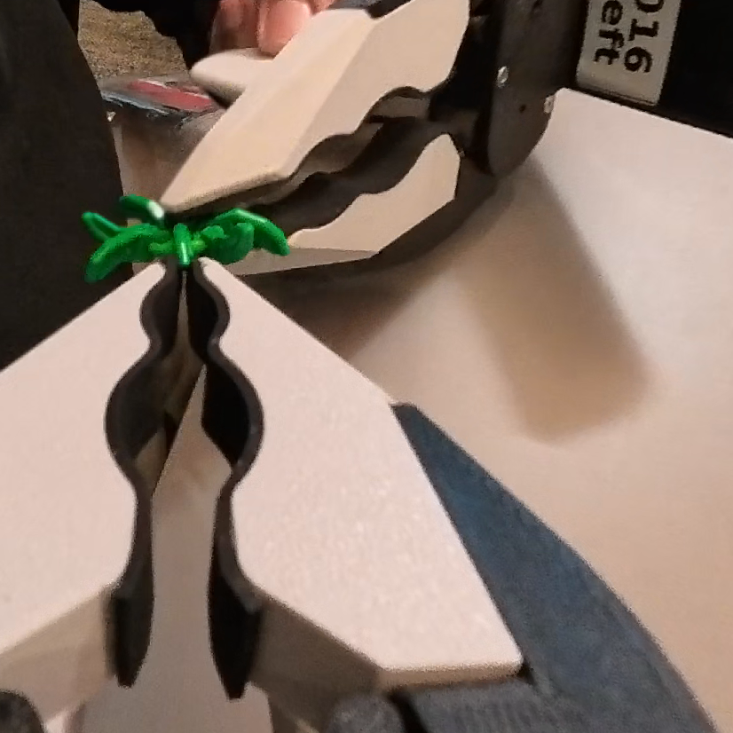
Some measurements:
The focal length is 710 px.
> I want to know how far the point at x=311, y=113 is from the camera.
Around 0.16 m.
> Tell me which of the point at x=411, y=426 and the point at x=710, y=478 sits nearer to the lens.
The point at x=411, y=426.
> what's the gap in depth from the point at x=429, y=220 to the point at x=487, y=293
Around 0.04 m.
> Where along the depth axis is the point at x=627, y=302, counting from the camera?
Around 0.26 m.
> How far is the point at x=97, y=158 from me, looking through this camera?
Around 0.26 m.
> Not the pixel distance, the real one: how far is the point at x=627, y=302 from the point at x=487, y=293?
Around 0.04 m.
